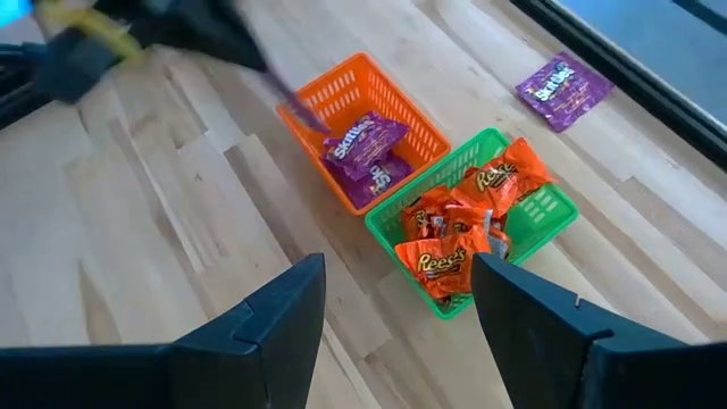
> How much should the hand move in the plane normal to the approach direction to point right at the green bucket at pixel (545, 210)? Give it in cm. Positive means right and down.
(15.0, 6.8)
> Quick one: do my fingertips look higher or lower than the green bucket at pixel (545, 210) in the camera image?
lower
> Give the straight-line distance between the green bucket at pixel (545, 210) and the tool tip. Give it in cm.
27.8
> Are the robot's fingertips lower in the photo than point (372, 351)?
no
